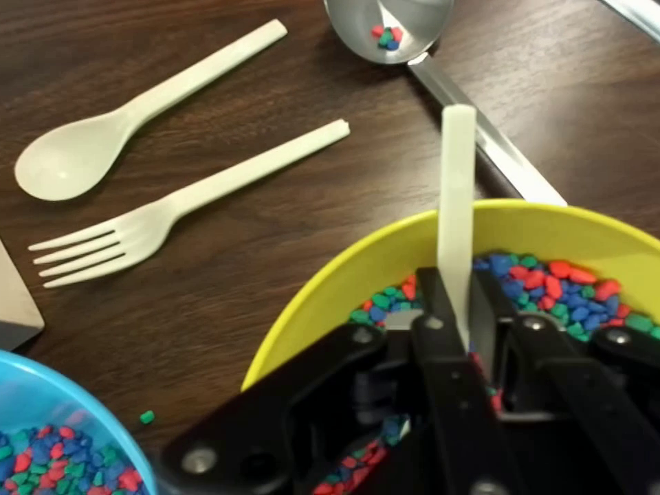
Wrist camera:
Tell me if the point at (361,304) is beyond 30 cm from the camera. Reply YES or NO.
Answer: NO
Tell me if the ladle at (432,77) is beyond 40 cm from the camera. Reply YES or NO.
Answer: NO
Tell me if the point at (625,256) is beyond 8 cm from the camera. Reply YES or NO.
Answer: YES
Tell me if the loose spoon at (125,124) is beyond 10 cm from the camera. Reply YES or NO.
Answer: YES
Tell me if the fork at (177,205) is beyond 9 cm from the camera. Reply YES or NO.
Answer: YES
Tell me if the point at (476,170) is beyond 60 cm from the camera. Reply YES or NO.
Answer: NO
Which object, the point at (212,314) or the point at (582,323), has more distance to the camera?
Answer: Farther: the point at (212,314)
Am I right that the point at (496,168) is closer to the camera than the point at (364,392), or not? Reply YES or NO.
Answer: NO
